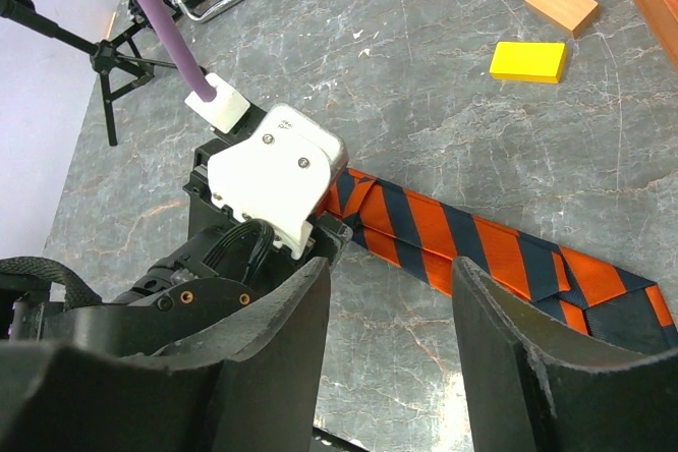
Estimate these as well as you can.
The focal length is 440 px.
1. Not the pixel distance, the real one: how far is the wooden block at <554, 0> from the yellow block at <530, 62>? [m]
Just about 0.048 m.
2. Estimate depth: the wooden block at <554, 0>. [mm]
The camera is 315 mm from the wooden block at <554, 0>.
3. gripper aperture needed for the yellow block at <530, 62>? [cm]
It measures about 2.8 cm.
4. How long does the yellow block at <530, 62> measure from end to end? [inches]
Somewhere around 2.0 in.
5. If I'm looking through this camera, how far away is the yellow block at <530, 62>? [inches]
12.4 in or so.
